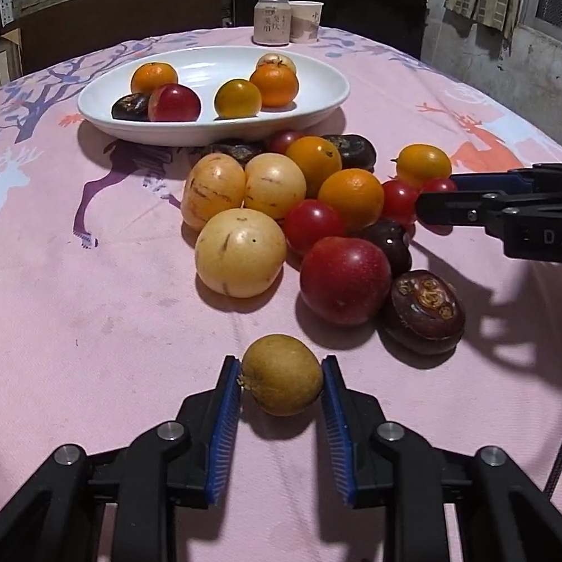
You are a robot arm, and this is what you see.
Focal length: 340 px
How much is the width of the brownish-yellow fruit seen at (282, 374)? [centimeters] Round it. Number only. 3
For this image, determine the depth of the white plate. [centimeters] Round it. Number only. 35
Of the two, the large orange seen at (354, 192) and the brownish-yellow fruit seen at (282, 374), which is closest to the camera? brownish-yellow fruit
